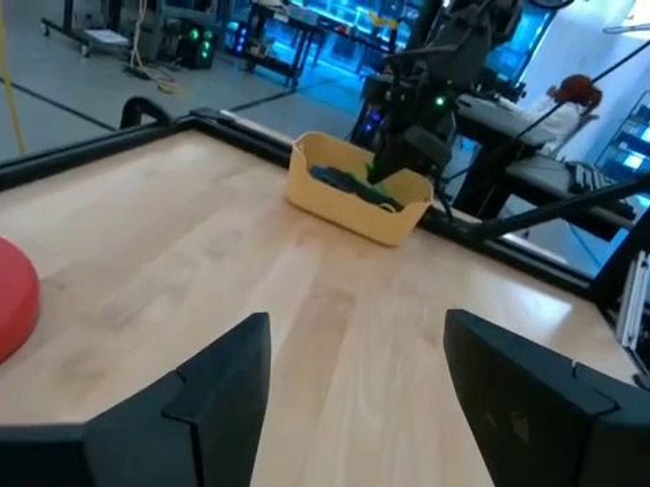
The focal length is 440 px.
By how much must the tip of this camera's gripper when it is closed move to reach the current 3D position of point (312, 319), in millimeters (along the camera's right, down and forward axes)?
(-20, 51, 297)

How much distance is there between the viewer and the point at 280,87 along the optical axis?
4.96 m

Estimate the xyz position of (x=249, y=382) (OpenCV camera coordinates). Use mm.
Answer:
(-14, 26, 82)

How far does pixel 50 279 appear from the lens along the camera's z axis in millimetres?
329

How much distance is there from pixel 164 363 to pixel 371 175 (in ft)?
1.28

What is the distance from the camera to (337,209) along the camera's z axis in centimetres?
58.7

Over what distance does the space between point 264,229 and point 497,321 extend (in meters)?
0.30

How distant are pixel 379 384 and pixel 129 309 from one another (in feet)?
0.69

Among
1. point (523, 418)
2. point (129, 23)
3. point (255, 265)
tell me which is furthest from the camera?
point (129, 23)

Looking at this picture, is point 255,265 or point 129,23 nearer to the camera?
point 255,265

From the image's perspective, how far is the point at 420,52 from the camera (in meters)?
0.48

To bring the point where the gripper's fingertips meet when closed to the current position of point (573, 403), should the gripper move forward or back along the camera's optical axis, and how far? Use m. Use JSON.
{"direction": "back", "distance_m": 0.048}

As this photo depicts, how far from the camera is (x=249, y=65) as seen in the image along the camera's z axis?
5085 mm

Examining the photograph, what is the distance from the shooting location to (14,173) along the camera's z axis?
15.99 inches

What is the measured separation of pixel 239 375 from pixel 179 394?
1.3 centimetres

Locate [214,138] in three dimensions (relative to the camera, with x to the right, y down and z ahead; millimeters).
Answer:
(-185, -175, 730)

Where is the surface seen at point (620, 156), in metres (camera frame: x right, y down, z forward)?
(3.082, -0.909, 4.611)

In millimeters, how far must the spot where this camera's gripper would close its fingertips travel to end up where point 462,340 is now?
26

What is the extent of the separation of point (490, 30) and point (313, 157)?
0.30m

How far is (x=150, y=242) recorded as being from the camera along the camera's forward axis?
41.8 centimetres

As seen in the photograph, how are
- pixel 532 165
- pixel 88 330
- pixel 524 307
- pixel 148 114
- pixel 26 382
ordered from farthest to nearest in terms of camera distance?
pixel 532 165 → pixel 148 114 → pixel 524 307 → pixel 88 330 → pixel 26 382

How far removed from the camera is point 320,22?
4611 mm

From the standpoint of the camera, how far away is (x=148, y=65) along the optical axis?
14.228 feet

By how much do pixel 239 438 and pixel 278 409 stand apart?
24.3 centimetres

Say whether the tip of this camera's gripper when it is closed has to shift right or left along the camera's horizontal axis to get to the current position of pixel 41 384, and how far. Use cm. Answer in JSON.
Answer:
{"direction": "left", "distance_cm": 17.7}

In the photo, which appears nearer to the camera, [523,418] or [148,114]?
[523,418]
